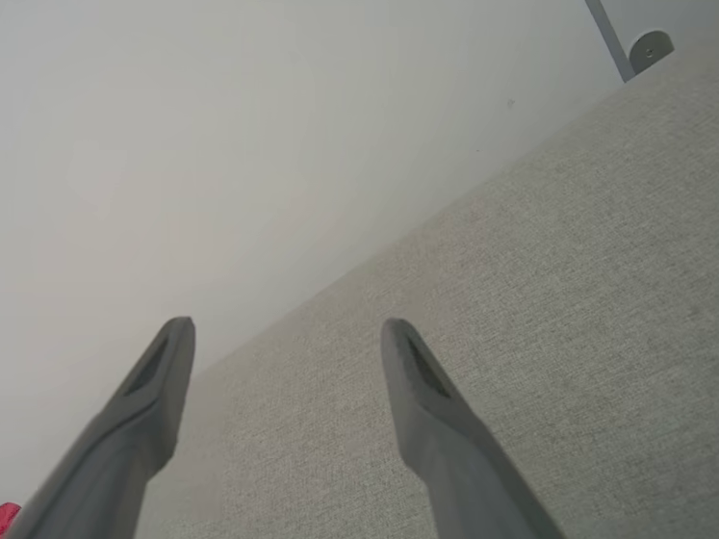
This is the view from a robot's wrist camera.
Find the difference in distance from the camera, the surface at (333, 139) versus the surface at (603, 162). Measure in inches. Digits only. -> 9.2
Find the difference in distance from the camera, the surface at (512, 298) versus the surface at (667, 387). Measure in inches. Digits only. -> 3.1
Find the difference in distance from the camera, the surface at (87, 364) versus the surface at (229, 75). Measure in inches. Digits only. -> 7.0
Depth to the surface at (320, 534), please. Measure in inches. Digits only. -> 9.1
